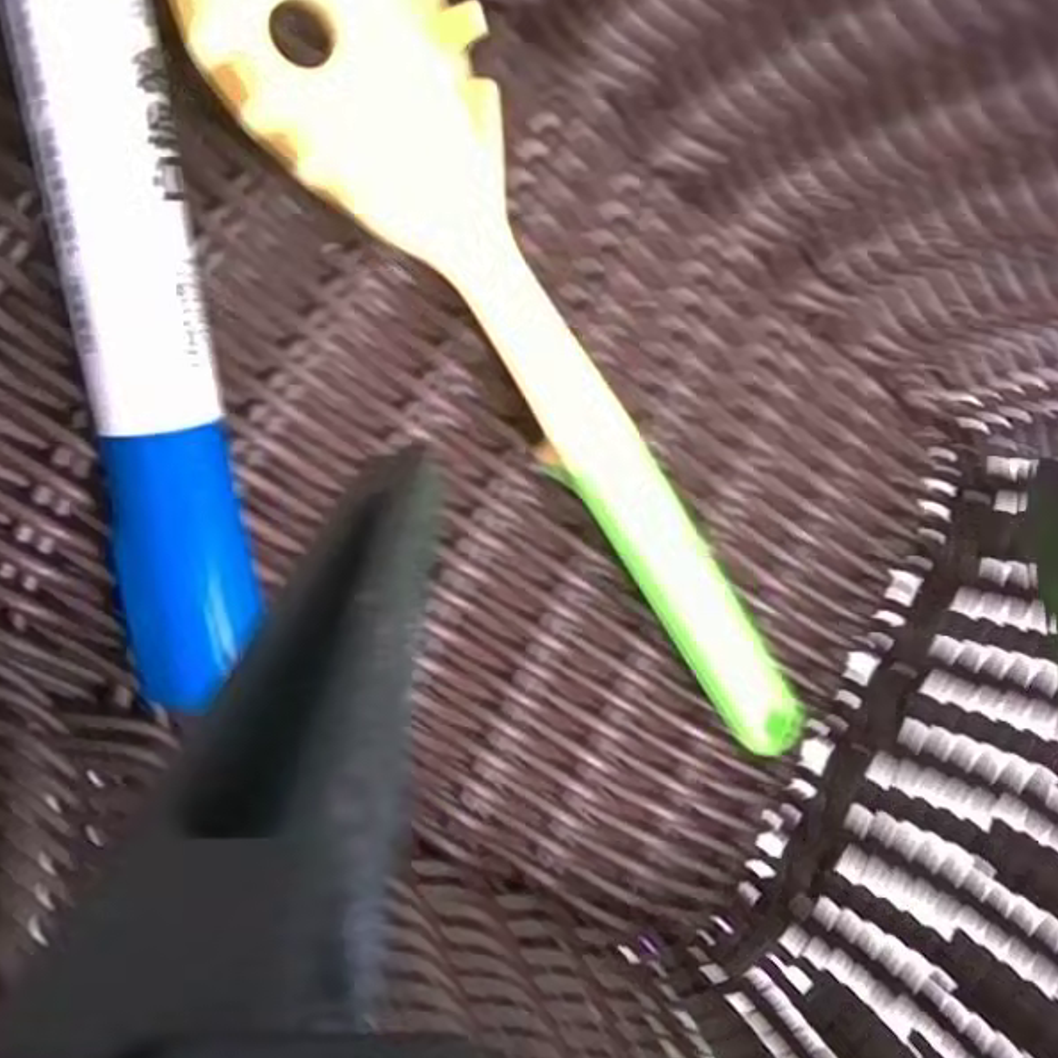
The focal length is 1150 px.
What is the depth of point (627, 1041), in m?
0.198
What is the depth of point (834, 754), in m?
0.257
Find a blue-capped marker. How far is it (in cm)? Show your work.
Pixel: (114, 264)
Edge pixels: (65, 296), (196, 270)
Span in the image = √((196 − 65)² + (296 − 270)²) = 134 px
Real span ≈ 1.7 cm
Distance from the camera = focal length × real span ÷ span in the image = 1150 × 1.7 ÷ 134 = 14.6 cm
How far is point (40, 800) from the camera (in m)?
0.141
